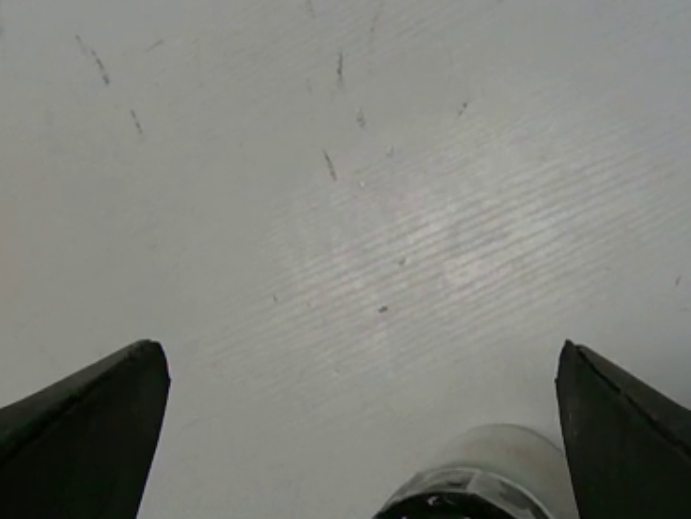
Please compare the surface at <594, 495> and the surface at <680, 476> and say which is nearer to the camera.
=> The surface at <680, 476> is closest.
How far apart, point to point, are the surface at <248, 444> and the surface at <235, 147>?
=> About 13.8 cm apart.
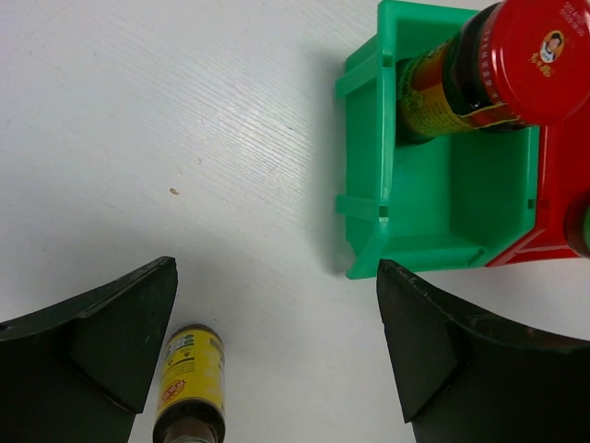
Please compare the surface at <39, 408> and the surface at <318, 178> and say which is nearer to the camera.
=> The surface at <39, 408> is closest.
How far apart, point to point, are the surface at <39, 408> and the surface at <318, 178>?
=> About 24.4 cm apart.
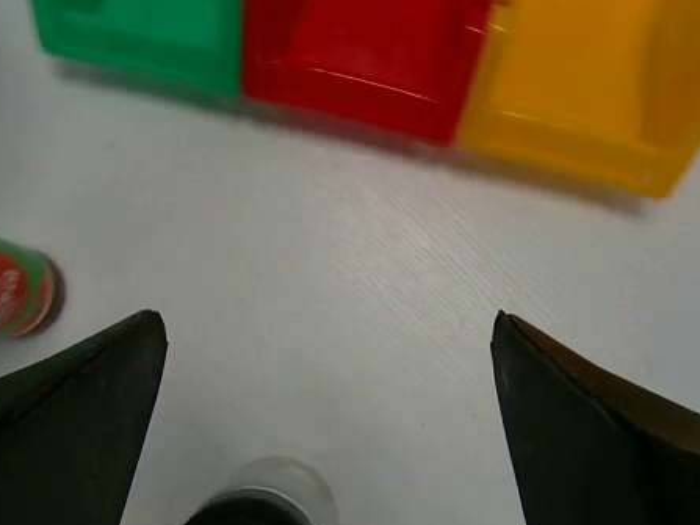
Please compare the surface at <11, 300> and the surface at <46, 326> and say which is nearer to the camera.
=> The surface at <11, 300> is closest.
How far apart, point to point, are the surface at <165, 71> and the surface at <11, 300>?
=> About 14.7 cm apart.
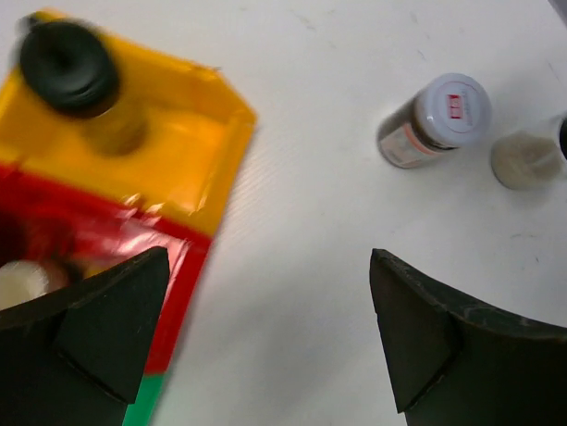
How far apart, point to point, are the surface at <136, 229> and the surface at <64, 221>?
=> About 6.3 cm apart.
